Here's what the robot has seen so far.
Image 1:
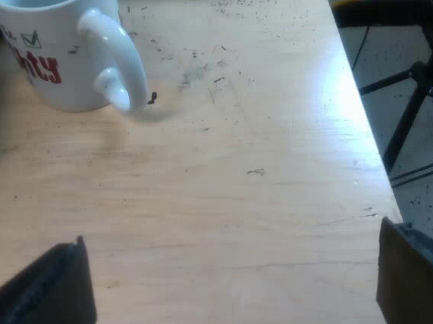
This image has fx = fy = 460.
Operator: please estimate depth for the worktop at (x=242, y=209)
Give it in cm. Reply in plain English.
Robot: It's roughly 30.6 cm from the lens.
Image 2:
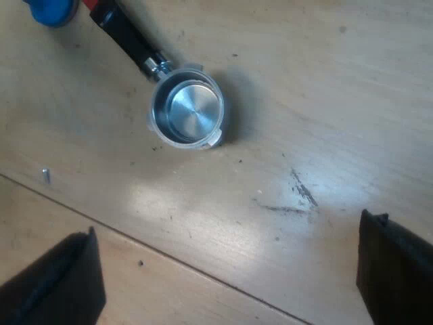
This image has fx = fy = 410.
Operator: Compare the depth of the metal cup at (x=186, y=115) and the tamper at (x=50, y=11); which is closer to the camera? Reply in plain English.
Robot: I'd say the metal cup.
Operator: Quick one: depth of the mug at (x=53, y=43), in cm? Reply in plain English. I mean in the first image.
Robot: Somewhere near 30.0 cm.
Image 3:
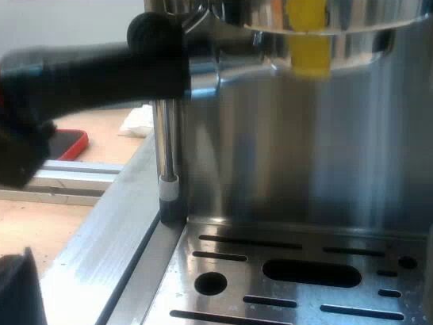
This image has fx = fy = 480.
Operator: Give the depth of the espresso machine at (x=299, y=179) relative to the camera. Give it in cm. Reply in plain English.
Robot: It's 30.2 cm away.
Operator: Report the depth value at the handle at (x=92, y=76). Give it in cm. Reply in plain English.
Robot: Looks like 19.8 cm.
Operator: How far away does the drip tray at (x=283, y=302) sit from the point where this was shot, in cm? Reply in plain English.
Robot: The camera is 26.1 cm from the drip tray at (x=283, y=302).
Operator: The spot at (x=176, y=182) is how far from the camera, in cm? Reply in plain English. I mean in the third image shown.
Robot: Estimated at 30.7 cm.
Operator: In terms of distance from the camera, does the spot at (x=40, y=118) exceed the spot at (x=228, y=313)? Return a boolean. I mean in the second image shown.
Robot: true
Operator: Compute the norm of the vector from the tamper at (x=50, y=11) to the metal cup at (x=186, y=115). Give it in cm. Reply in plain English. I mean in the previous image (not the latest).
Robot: Approximately 18.0 cm.
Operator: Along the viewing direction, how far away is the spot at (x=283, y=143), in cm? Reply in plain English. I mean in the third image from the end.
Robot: Estimated at 33.6 cm.
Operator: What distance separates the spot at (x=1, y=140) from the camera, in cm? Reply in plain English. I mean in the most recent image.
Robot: Somewhere near 18.5 cm.
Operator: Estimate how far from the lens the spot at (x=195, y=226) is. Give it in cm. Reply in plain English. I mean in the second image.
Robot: It's 34.4 cm away.
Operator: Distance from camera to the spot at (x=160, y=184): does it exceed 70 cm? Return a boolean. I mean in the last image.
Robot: false
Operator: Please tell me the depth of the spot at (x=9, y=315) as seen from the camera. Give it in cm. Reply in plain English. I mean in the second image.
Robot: Close to 6.8 cm.
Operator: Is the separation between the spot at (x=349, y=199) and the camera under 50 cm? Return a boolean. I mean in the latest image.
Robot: true
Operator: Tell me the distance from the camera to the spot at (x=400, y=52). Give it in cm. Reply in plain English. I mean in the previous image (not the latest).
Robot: Around 28.9 cm.
